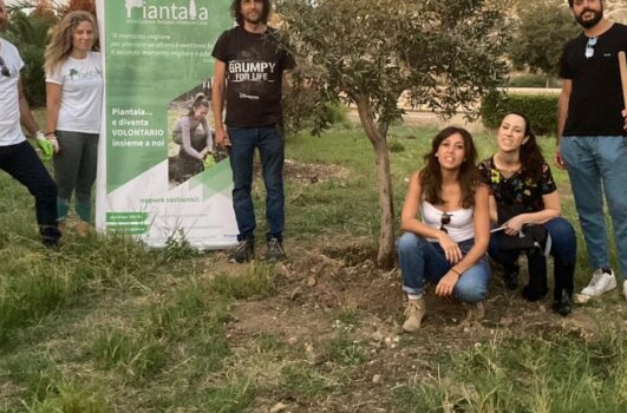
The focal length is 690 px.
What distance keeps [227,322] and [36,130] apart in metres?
2.41

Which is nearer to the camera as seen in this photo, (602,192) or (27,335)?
(27,335)

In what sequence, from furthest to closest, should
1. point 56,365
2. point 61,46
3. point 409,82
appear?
point 61,46
point 409,82
point 56,365

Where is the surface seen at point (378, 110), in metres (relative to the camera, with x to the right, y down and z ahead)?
(0.42, -0.62, 4.43)

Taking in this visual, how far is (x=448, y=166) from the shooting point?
4.00 meters

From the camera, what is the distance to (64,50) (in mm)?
5393

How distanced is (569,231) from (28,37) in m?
22.2

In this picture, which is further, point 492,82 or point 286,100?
point 286,100

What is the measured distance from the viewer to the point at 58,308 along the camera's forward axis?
14.5 ft

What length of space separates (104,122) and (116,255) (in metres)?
1.12

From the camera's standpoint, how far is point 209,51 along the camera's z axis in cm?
559

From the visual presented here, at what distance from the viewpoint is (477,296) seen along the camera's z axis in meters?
3.91

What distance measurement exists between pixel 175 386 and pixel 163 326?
0.70 metres

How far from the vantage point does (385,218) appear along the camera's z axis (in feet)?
16.1

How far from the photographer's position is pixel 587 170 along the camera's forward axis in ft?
14.5

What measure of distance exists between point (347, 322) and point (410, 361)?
617 millimetres

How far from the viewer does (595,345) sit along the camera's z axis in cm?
366

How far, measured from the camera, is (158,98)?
5603mm

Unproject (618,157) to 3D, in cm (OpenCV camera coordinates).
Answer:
(189, -30, 422)

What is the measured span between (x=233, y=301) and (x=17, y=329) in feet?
4.13

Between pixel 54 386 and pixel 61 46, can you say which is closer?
pixel 54 386

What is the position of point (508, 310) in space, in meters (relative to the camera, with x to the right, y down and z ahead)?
(1.19, 0.64, 4.23)

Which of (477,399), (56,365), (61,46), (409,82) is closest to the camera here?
(477,399)
